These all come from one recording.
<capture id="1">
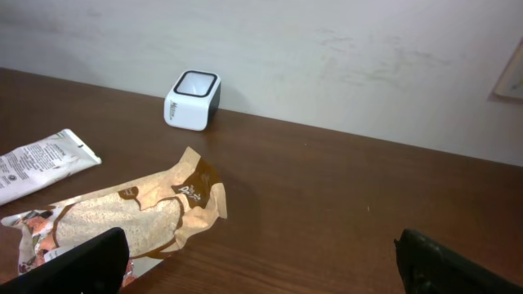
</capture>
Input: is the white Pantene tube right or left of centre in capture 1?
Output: left
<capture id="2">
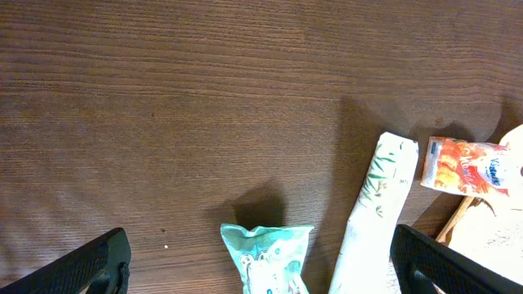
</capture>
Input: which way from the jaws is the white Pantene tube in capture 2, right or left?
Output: right
